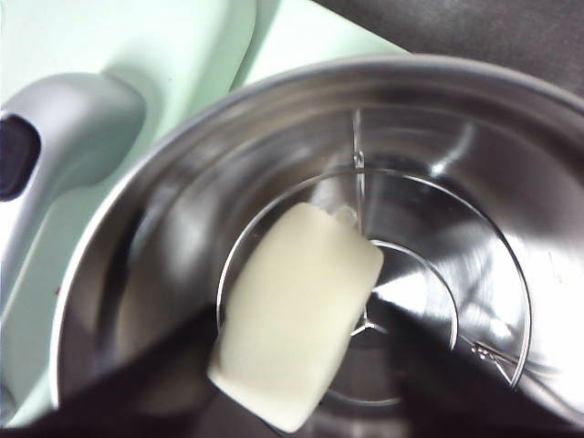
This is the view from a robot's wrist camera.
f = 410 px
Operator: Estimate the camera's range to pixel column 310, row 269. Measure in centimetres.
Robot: 10.8
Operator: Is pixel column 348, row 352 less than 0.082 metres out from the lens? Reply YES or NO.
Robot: NO
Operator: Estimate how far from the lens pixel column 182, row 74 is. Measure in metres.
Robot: 0.133
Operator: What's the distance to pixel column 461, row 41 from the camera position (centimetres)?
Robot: 21.8
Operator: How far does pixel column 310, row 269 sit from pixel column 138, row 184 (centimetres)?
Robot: 4.7
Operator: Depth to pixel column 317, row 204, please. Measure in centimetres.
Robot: 13.2
